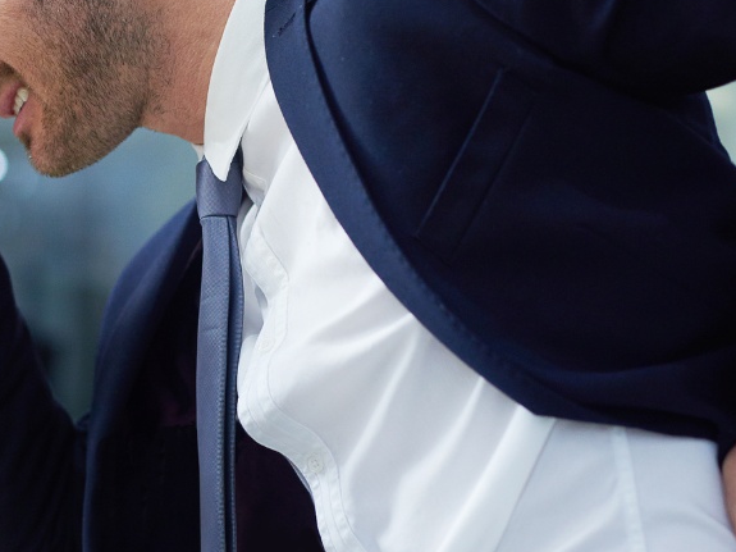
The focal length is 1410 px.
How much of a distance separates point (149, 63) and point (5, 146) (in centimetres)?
402

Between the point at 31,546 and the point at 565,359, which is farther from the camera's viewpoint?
the point at 31,546

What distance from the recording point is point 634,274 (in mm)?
826

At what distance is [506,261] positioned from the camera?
816mm

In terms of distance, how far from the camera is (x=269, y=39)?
937 mm

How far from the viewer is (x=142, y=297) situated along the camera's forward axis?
3.68 feet

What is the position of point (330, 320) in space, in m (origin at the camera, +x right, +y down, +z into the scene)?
(-0.02, 0.03, 0.86)

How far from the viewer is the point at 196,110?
1.12 metres

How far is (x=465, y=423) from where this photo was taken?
82 cm

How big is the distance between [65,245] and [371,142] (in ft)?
13.6

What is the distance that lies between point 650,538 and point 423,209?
0.71 ft

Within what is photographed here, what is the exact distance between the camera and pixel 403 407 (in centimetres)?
83

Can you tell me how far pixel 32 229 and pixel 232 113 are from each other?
13.1 ft

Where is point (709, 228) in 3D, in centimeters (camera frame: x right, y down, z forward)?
(19, -3, 85)

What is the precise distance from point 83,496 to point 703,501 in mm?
514

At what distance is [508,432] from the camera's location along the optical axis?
804 millimetres

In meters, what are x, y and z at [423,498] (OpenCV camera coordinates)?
(0.03, 0.13, 0.82)

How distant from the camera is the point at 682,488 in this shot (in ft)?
2.65

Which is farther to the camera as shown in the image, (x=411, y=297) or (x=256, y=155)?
(x=256, y=155)

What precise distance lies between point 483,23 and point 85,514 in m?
0.50

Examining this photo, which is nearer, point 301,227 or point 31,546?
point 301,227
